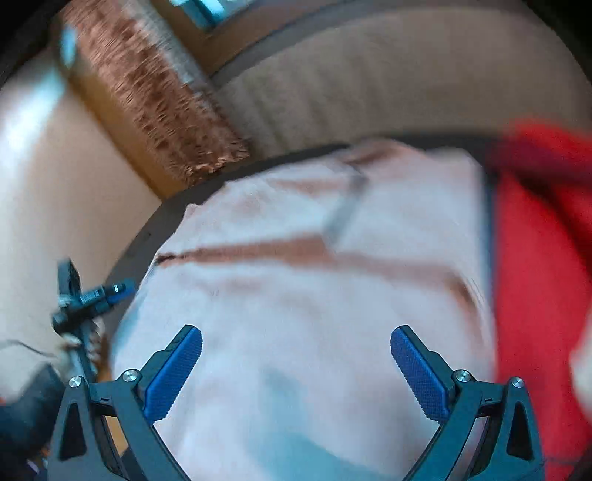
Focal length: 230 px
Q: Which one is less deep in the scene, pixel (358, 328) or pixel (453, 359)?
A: pixel (453, 359)
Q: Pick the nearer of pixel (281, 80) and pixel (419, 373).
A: pixel (419, 373)
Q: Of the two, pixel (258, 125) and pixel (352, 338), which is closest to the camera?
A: pixel (352, 338)
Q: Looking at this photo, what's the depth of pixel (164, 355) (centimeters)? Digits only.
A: 7.4
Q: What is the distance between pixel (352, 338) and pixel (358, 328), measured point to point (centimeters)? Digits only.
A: 1.1
